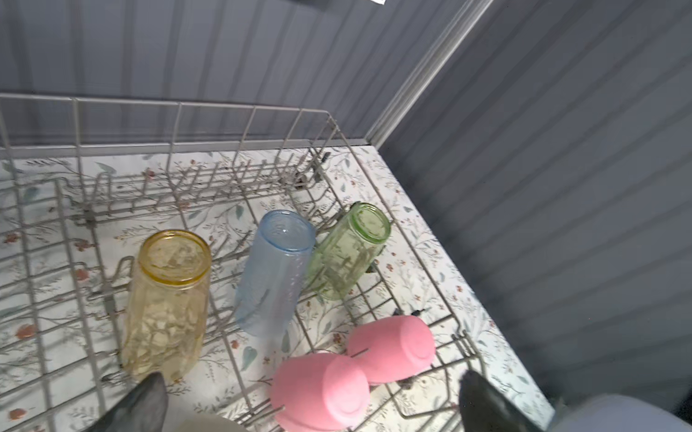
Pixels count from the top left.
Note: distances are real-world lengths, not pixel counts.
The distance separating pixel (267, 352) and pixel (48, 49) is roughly 460 mm.
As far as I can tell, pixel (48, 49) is 338 mm from the camera.
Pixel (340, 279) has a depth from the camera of 456 mm.
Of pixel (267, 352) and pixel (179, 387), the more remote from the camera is pixel (267, 352).
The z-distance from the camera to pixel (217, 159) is 566 mm.
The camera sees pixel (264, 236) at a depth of 322 mm.
